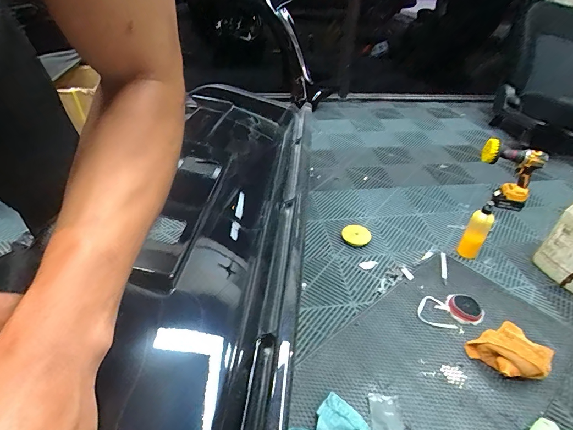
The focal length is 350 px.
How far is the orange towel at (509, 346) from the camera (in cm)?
83.7
